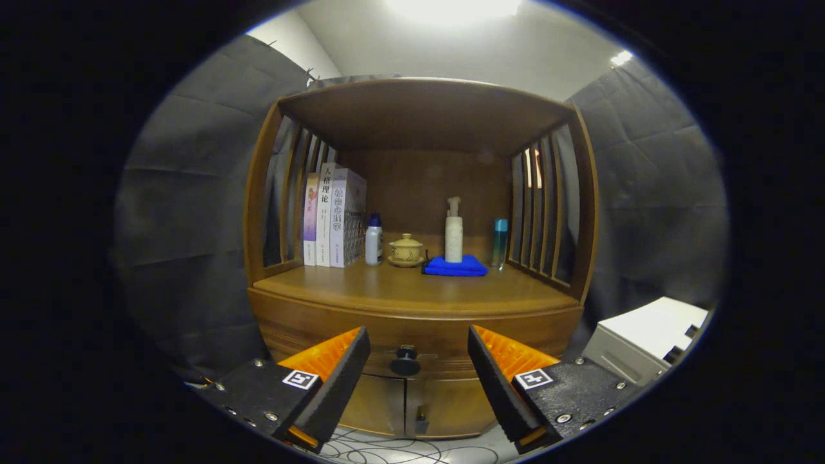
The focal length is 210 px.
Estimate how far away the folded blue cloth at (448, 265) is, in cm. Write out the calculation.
Real size ≈ 12.9 cm
Edges: (426, 265), (485, 265)
Apparent size = 485 − 426 = 59 px
Distance from the camera = focal length × real size / apparent size = 210 × 12.9 / 59 = 45.9 cm
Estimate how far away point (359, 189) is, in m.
0.52
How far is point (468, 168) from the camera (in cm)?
57.8
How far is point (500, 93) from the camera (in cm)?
23.9
